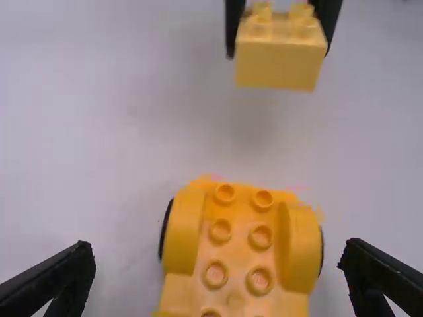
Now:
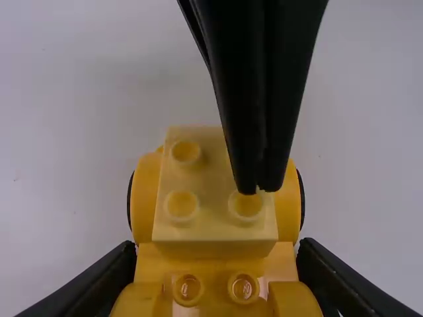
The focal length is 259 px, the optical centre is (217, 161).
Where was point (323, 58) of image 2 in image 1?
[335, 101]
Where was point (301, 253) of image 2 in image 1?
on the gripper
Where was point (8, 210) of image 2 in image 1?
[47, 160]
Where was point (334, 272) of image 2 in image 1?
on the gripper
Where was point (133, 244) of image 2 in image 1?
on the gripper
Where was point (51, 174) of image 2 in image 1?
[85, 141]
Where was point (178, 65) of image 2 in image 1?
[209, 80]
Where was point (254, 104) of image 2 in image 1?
moved
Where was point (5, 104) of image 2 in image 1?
[65, 81]
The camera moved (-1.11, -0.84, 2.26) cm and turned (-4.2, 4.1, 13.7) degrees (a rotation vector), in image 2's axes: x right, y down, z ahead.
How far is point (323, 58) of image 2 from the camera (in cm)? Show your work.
In image 1: (335, 101)
Lens distortion: small
Without the rotation = (335, 101) rotated by (4.2, -4.1, -13.7) degrees = (296, 59)
Shift in x = 296 − 323 = -27 px
Pixels from centre = 296 − 217 = 79 px
Depth = (focal length × move right − pixels from centre × move ahead) / shift = (259 × (-1.11) − 79 × 2.26) / (-27) = (-287.49 − 178.54) / (-27) = -466.03 / (-27) = 17.3 cm
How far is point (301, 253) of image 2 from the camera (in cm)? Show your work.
In image 1: it moves with the camera, so can't triangulate
Estimated depth ≈ 9.0 cm
